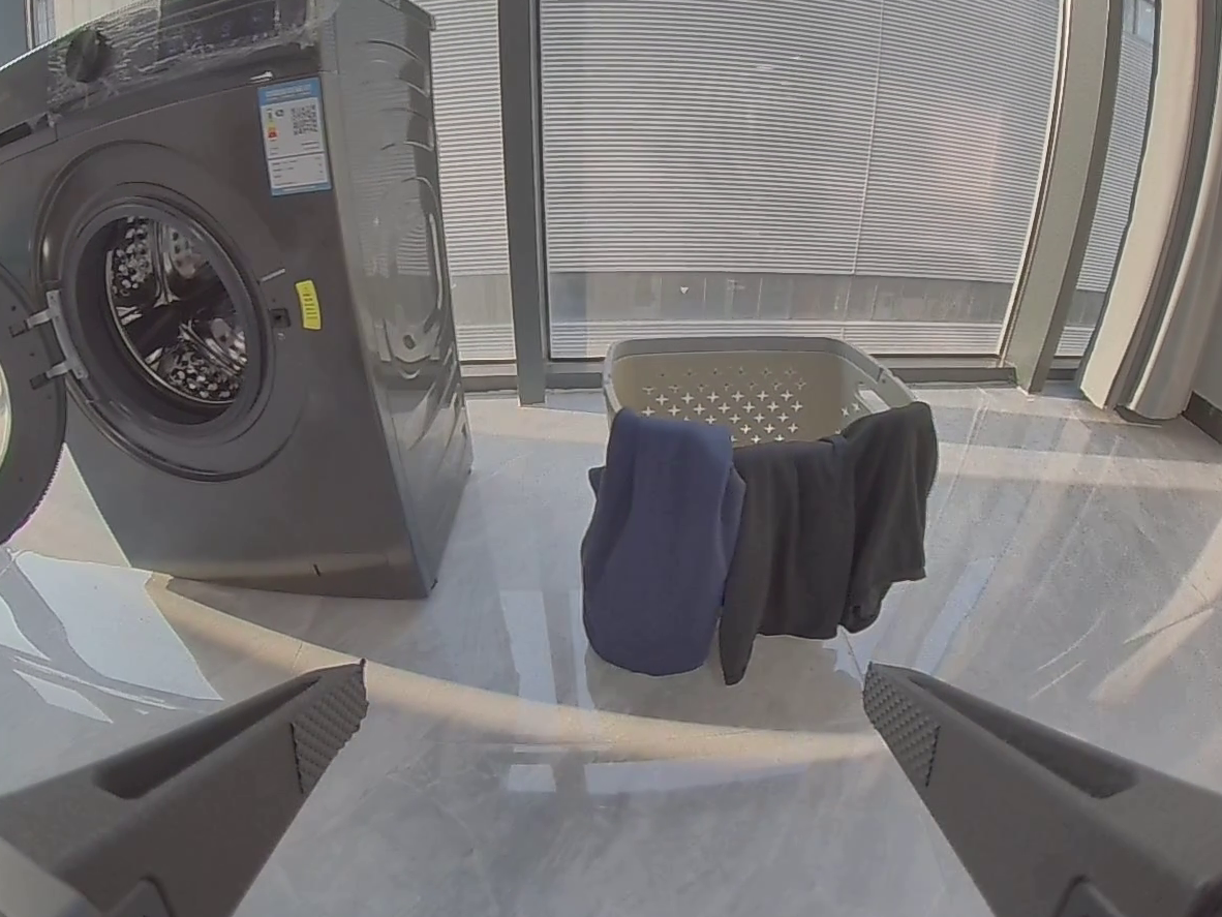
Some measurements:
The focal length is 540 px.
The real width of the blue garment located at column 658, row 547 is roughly 6.5 inches.
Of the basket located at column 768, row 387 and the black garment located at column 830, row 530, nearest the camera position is the black garment.
